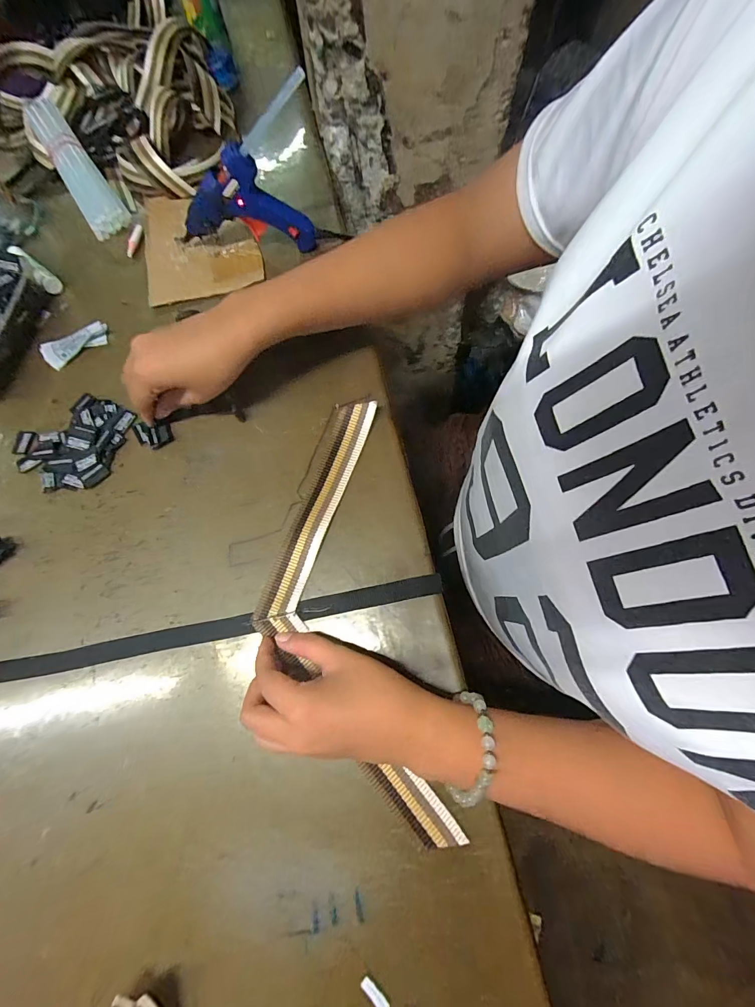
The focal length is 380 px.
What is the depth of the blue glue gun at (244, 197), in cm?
39.3
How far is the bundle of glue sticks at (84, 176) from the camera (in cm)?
47.0
